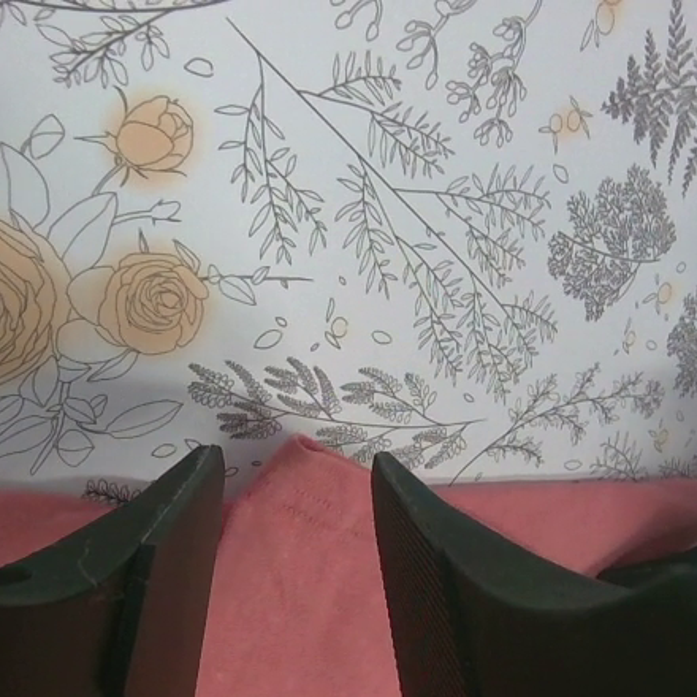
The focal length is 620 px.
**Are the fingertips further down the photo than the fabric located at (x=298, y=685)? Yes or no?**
No

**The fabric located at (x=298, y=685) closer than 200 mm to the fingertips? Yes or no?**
Yes

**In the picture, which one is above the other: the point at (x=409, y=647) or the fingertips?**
The fingertips

